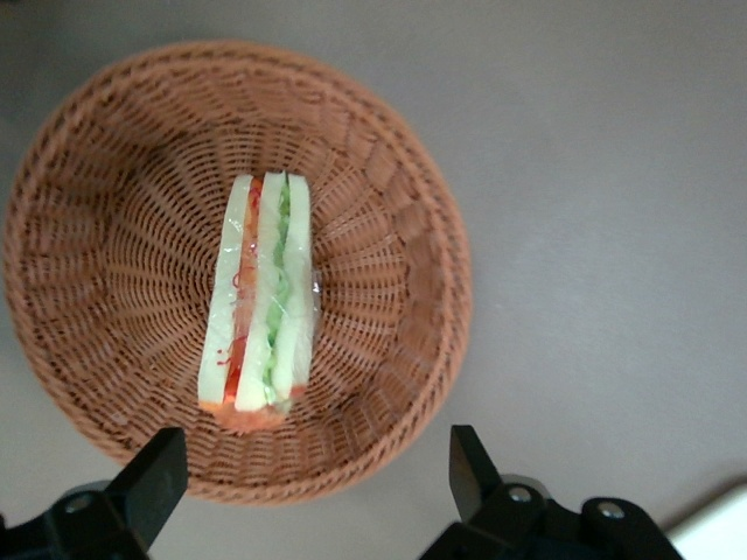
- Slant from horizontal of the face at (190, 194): 6 deg
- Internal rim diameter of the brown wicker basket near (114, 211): 273 mm
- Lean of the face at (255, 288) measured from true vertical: 46 deg
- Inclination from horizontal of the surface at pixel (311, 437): 61 deg
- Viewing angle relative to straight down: 12 deg
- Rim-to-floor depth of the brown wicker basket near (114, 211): 42 mm
